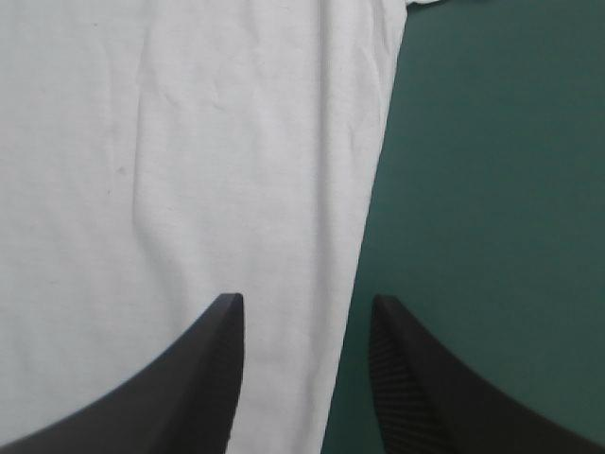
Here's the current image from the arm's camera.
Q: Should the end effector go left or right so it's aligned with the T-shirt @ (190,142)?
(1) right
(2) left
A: 2
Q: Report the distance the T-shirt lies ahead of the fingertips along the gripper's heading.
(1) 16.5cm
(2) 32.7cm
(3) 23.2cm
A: 1
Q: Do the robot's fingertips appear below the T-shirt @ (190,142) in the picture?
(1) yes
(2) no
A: 1
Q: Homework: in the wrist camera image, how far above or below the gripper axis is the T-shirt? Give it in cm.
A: 1.1cm up.
